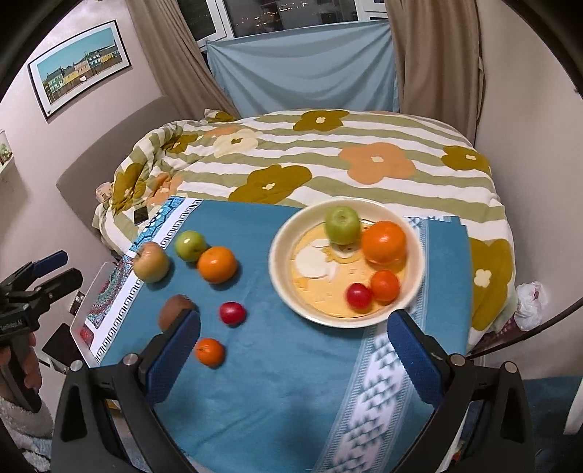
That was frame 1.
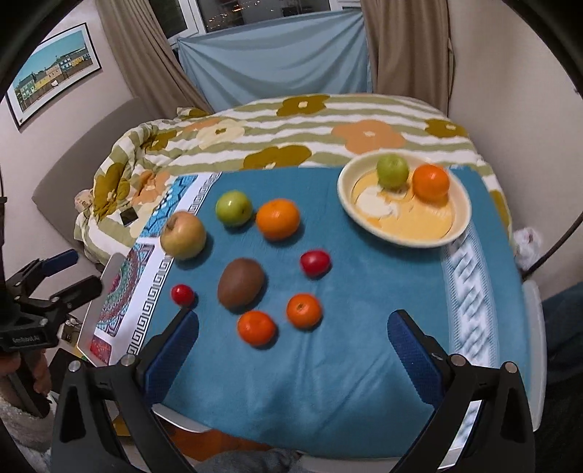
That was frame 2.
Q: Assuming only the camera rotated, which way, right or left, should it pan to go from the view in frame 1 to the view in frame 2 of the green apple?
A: right
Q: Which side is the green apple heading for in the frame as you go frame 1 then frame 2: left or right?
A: left
